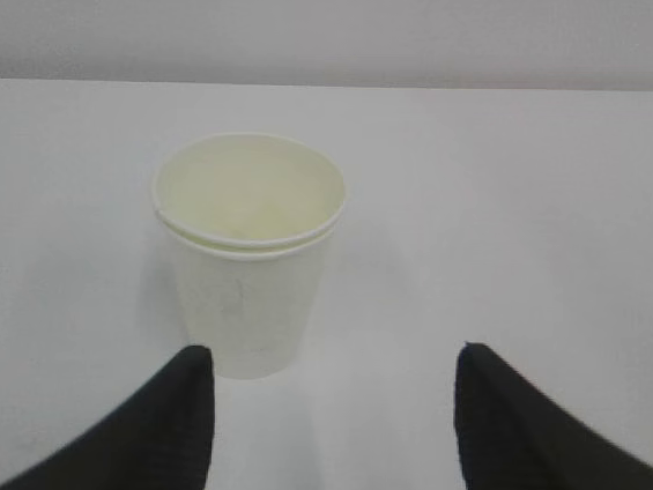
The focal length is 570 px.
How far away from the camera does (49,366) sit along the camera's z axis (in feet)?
0.764

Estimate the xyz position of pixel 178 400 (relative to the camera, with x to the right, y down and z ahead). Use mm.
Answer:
(-24, 26, 94)

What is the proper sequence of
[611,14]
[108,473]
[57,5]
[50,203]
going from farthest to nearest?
[611,14]
[57,5]
[50,203]
[108,473]

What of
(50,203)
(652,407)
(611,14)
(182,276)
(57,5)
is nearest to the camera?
(182,276)

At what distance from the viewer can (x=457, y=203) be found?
353 mm

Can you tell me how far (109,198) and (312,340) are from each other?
148mm

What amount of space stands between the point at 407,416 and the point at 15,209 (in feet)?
0.748

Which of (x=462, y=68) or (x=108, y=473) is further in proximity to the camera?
(x=462, y=68)

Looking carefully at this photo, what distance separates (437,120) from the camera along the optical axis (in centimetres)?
43.4

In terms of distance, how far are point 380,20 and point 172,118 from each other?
0.610 ft

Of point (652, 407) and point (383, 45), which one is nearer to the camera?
point (652, 407)

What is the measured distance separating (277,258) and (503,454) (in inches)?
4.26

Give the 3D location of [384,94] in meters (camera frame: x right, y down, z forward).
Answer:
(0.047, -0.122, 0.458)

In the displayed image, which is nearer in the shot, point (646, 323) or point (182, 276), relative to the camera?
point (182, 276)

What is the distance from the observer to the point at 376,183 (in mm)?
361

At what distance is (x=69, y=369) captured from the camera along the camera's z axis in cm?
23.3

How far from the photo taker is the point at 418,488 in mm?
210

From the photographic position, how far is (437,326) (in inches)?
10.75

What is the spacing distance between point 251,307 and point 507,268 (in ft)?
0.543

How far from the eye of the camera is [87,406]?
22.1 cm

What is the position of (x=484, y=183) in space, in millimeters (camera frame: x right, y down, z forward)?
(104, -41, 374)

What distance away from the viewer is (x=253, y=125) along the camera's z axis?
1.311ft

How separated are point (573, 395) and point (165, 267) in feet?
0.649
